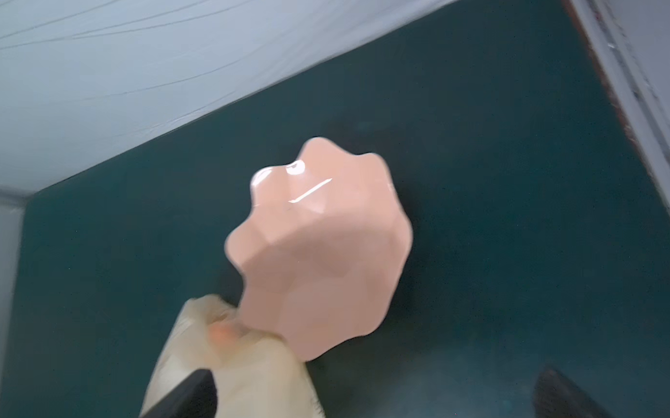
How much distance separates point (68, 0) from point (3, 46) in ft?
0.432

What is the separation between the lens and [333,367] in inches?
16.47

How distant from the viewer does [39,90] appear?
55.8 cm

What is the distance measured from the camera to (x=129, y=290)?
2.007ft

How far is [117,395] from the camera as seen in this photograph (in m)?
0.570

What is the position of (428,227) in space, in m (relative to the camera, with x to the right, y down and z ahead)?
(0.120, 0.021, 0.401)

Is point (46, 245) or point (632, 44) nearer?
point (632, 44)

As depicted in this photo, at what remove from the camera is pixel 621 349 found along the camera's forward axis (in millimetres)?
291

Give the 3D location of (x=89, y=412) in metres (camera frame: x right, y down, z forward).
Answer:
(-0.395, 0.310, 0.588)

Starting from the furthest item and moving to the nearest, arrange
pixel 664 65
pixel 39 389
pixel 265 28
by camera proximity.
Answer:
pixel 39 389 > pixel 265 28 > pixel 664 65

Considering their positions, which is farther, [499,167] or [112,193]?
[112,193]

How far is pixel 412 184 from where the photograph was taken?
0.422m

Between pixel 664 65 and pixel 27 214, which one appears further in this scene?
pixel 27 214

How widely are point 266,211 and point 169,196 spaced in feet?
0.763

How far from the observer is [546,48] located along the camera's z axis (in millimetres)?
383

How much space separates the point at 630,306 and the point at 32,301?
98.9 centimetres

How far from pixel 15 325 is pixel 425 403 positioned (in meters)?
0.818

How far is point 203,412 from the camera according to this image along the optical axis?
9.7cm

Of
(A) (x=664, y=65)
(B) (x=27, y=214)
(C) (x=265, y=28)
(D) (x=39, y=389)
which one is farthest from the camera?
(B) (x=27, y=214)

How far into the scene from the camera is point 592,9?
369 mm

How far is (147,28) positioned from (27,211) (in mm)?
585

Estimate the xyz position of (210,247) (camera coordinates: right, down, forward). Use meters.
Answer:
(-0.196, 0.057, 0.552)

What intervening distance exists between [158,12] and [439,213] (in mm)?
447
